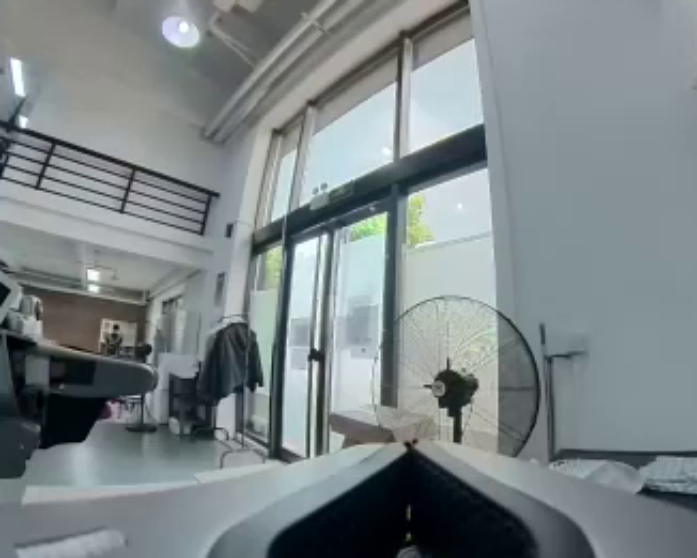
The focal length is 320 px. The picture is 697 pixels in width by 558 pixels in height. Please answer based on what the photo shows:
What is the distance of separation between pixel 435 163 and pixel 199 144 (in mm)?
4658

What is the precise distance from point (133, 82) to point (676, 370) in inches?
270.46

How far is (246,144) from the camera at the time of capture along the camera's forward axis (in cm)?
500.9

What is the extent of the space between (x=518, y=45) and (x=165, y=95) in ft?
17.618

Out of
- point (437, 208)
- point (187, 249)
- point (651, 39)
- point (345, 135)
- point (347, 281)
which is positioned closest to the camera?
point (651, 39)

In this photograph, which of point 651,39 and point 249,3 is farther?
point 249,3

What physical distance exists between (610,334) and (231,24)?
5.423 meters

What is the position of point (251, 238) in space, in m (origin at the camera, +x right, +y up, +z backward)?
(-1.380, 0.570, -4.585)

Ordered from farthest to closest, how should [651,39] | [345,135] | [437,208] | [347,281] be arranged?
[345,135], [347,281], [437,208], [651,39]

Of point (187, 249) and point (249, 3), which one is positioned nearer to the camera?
point (249, 3)

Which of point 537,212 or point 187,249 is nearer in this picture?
point 537,212

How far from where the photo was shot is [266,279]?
414.3 cm

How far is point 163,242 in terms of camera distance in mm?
4740

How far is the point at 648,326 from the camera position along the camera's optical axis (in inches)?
37.11

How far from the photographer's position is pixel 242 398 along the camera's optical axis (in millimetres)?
4068

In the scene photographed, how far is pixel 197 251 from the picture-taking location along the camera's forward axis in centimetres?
509.9

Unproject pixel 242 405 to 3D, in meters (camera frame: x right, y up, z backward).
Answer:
(-1.405, -1.618, -4.057)

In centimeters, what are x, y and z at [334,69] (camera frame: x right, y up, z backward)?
(-25.0, 263.0, -371.5)

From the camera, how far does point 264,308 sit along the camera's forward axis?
402.2 centimetres

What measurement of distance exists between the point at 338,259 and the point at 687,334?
105.35 inches

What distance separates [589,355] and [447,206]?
1.487 m

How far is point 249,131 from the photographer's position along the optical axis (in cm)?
510.5

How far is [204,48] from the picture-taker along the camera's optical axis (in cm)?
441.8
